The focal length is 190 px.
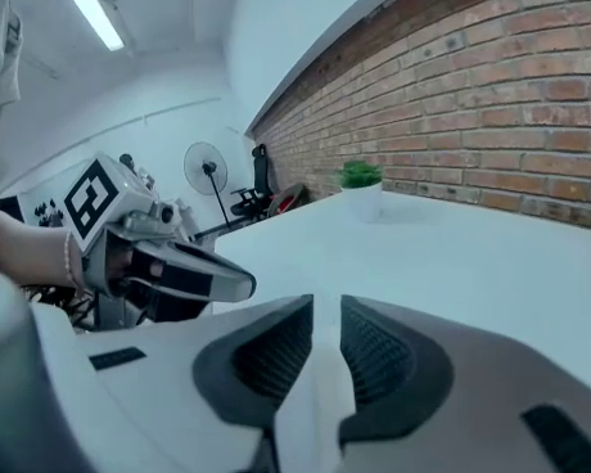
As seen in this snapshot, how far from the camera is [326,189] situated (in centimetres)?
132.0

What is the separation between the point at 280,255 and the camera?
442mm

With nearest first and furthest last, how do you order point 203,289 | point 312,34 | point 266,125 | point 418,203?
point 203,289
point 418,203
point 312,34
point 266,125

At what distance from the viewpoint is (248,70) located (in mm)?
1502

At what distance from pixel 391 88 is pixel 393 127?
154 millimetres

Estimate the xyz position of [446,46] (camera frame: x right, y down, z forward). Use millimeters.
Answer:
(411, -523, 280)

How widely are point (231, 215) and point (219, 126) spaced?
145.6 cm

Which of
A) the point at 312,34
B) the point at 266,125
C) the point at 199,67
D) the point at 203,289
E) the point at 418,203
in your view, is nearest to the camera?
the point at 203,289

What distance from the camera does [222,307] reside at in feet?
1.050

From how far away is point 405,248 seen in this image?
0.325 meters

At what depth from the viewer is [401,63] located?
1.424ft

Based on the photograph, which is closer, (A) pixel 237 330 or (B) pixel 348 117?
(A) pixel 237 330

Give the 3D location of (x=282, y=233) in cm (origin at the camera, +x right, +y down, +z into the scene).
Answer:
(-3.8, -0.8, 54.7)

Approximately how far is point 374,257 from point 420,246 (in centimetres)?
9.1

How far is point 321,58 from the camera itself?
76.8 centimetres

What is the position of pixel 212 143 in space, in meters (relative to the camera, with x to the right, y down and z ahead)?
(-1.368, -1.429, 2.812)

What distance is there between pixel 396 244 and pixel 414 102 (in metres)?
0.523

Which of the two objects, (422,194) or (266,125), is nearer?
(422,194)

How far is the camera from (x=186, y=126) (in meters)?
2.611

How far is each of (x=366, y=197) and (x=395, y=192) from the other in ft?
1.398

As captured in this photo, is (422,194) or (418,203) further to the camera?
(422,194)

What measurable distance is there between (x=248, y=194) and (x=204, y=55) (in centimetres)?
246.6

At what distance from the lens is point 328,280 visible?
32.1cm
